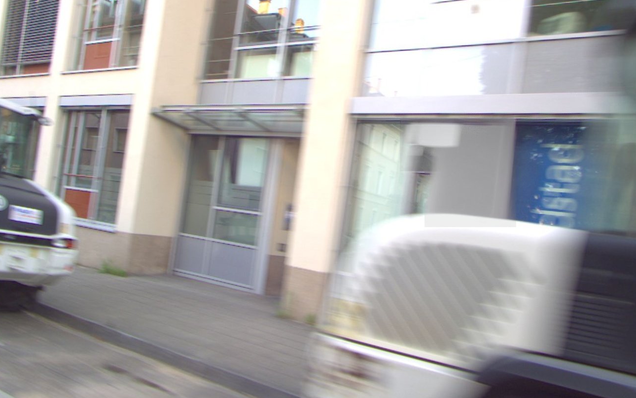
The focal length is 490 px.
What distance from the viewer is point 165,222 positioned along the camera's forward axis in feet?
33.0

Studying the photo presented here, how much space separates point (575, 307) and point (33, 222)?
532cm

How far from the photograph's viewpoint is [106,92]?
1021cm

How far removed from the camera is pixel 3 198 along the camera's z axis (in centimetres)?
499

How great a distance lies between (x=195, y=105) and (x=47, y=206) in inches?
215

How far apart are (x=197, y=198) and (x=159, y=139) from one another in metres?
1.61

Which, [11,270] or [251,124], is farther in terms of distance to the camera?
[251,124]

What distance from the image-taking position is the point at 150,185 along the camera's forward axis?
965 centimetres

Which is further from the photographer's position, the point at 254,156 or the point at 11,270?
the point at 254,156

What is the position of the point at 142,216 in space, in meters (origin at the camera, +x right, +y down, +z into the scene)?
(-3.47, 0.33, 9.55)

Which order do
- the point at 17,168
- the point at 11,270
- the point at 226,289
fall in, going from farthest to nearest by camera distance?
the point at 226,289 → the point at 17,168 → the point at 11,270

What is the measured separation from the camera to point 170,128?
999 centimetres

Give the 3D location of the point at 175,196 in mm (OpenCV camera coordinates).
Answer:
(-3020, -40, 10233)

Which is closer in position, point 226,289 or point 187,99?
point 226,289

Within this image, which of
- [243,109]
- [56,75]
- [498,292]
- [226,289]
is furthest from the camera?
[56,75]

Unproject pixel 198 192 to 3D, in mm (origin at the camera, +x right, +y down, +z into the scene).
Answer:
(-2666, -138, 10809)

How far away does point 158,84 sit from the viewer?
9.65 metres

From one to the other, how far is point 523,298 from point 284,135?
739 centimetres

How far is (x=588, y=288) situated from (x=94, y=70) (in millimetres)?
10829

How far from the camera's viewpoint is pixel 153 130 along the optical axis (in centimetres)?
963

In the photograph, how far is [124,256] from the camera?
9.41m

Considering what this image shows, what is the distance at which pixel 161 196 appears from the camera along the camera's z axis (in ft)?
32.6

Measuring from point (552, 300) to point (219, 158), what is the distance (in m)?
9.80
